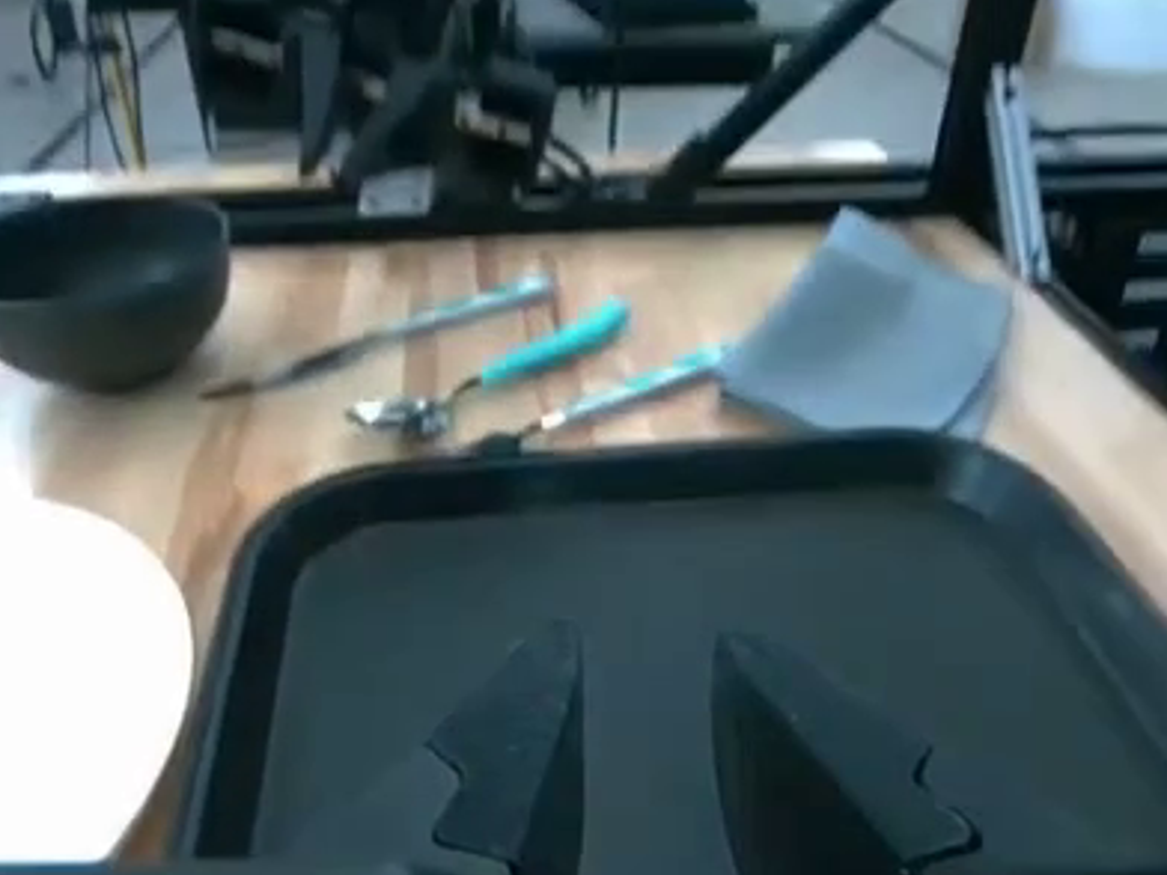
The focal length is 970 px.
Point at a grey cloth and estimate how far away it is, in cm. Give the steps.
Pixel: (867, 355)
Edges: (781, 299), (988, 403)
Apparent span = √((988 − 781)² + (403 − 299)²) = 232 px
Real span ≈ 12.6 cm
Distance from the camera = focal length × real span ÷ apparent span = 970 × 12.6 ÷ 232 = 52.7 cm
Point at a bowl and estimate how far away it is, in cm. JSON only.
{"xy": [114, 311], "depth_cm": 49.8}
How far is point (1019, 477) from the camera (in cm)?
44.5
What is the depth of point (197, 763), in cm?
32.1
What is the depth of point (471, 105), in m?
0.51
